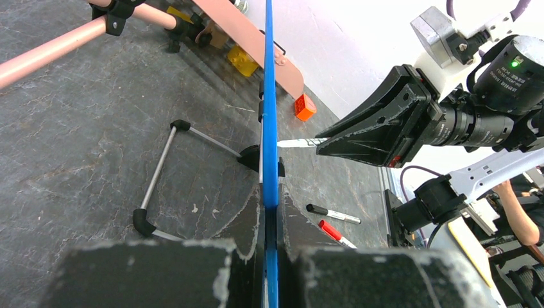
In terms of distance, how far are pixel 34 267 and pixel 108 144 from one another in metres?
0.12

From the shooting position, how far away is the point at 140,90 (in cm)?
33.6

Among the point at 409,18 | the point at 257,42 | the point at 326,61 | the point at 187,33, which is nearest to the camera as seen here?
the point at 257,42

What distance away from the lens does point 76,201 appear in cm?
21.7

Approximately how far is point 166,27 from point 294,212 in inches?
14.61

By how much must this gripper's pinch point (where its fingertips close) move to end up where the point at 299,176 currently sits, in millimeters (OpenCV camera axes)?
(40, 17, 325)

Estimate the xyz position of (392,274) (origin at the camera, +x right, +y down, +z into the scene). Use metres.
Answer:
(0.013, 0.014, 0.031)

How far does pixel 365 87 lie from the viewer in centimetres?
81.5

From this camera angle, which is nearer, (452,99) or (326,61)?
(452,99)

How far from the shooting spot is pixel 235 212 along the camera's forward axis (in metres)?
0.33

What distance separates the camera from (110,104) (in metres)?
0.29

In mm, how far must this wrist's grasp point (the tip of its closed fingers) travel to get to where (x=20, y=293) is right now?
167

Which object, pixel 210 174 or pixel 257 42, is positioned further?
pixel 257 42

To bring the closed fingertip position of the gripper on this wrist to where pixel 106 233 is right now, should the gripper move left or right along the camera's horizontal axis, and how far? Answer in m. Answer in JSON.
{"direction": "left", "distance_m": 0.132}

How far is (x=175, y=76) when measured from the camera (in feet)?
1.31

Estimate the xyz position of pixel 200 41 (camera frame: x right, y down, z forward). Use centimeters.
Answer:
(-13.5, -20.1, 49.0)

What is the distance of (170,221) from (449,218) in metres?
0.53

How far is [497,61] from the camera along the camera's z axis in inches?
10.26

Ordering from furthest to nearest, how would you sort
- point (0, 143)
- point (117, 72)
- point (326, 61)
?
1. point (326, 61)
2. point (117, 72)
3. point (0, 143)

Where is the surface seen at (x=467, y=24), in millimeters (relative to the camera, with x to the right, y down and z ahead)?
(151, -104, 218)

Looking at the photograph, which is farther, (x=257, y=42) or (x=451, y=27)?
(x=257, y=42)

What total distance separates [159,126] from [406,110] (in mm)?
267

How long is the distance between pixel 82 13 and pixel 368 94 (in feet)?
2.31

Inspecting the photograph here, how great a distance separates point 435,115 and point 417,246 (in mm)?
460

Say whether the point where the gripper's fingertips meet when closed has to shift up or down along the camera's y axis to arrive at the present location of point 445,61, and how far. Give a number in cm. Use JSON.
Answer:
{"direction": "up", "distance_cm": 10.1}

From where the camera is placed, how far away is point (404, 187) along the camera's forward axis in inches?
33.80

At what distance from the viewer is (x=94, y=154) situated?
249mm
